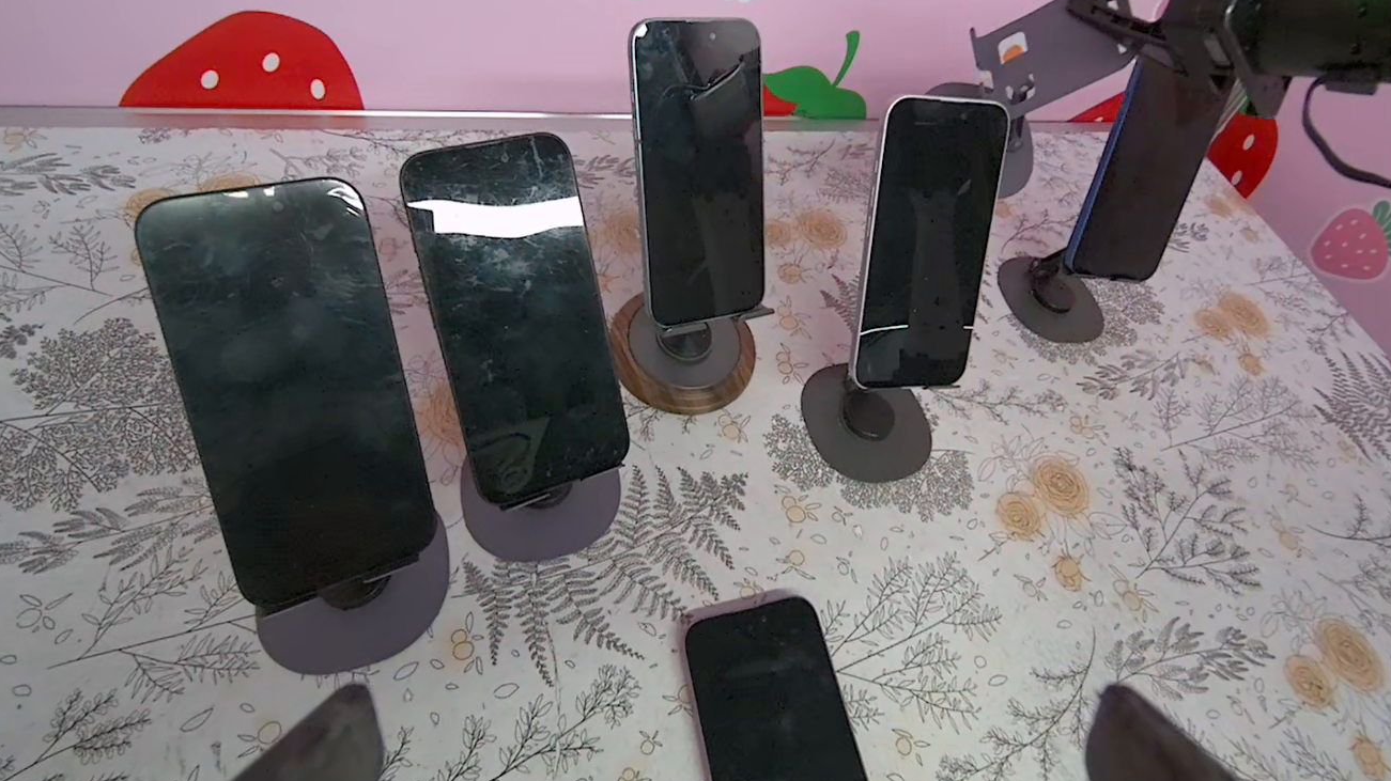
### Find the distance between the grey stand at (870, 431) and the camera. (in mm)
Roughly 447 mm from the viewpoint.

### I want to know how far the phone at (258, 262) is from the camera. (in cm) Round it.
It's about 26 cm away.

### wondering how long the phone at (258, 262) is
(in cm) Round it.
15 cm or so.

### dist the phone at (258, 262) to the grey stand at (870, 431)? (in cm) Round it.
About 33 cm apart.

